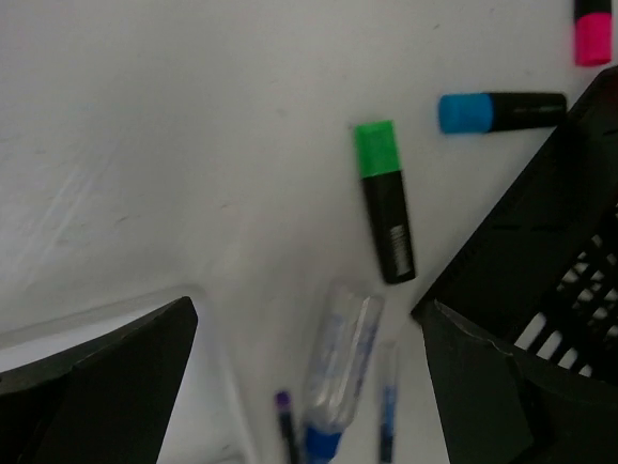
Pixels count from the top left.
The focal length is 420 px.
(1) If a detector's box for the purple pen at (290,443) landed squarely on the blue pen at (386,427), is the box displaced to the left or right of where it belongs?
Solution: right
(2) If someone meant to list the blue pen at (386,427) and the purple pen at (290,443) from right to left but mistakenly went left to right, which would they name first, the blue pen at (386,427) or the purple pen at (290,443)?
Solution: the purple pen
